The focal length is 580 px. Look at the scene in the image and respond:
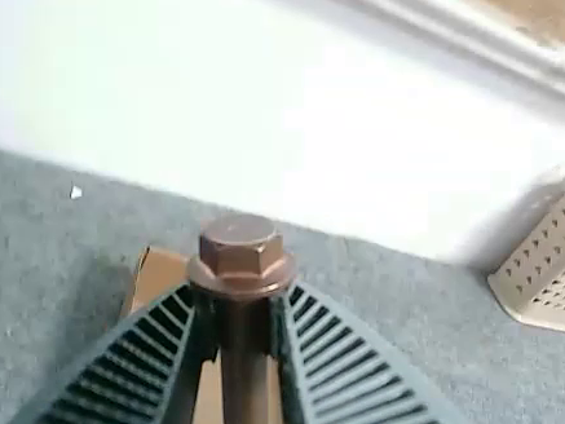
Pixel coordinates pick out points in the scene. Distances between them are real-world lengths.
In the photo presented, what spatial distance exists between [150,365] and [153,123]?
1.386 feet

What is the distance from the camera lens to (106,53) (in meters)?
0.449

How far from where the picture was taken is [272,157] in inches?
21.38

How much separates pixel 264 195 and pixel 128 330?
468 mm

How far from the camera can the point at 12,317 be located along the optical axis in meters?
0.379

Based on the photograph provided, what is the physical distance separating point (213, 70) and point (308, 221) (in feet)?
0.656

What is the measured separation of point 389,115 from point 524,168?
16.9 centimetres

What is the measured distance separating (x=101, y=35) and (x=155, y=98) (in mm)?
68

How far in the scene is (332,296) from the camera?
0.548m

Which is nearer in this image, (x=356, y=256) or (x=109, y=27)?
(x=109, y=27)

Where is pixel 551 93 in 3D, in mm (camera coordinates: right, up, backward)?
(246, 109, -544)

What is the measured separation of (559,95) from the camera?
0.546 meters

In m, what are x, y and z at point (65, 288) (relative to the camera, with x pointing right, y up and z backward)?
(-0.155, -0.055, -0.415)

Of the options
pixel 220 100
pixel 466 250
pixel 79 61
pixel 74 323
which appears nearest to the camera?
pixel 74 323

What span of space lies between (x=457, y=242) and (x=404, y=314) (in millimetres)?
133

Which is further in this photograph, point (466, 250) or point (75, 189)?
point (466, 250)

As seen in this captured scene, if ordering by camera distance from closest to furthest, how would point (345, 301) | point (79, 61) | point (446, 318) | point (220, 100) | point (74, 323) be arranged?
point (74, 323) < point (79, 61) < point (220, 100) < point (345, 301) < point (446, 318)

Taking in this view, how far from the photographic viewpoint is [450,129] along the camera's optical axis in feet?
1.820

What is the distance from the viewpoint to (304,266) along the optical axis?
1.839 ft

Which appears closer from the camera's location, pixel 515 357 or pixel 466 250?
pixel 515 357

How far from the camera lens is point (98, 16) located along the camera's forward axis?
427mm

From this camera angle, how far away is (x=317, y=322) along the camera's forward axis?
107 mm

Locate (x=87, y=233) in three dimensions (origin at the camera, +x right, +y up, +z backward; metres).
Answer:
(-0.157, -0.017, -0.465)
